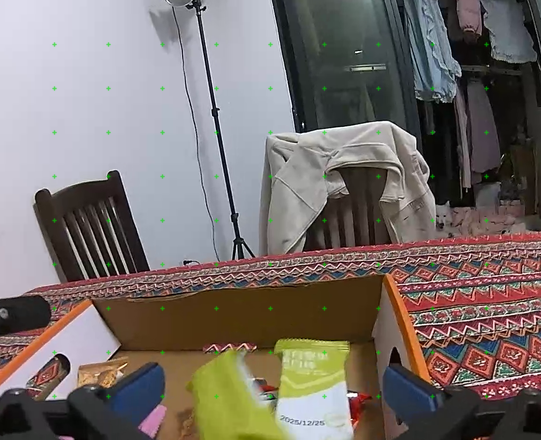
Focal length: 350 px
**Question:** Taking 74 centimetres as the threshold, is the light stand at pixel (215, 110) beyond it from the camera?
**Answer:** yes

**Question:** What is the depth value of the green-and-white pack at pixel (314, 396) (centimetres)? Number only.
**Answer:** 18.3

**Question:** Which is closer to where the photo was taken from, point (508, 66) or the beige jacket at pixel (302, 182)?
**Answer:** beige jacket at pixel (302, 182)

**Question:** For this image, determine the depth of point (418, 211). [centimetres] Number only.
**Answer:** 105.3

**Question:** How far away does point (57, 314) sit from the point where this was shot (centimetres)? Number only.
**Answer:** 52.1

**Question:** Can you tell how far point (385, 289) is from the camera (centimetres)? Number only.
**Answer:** 28.8

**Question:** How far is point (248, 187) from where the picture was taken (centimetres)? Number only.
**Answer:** 183.9

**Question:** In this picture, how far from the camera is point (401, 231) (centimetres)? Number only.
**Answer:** 107.5

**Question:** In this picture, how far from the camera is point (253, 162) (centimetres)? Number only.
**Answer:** 182.5

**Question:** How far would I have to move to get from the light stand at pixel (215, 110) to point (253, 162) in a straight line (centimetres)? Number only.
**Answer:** 33.9

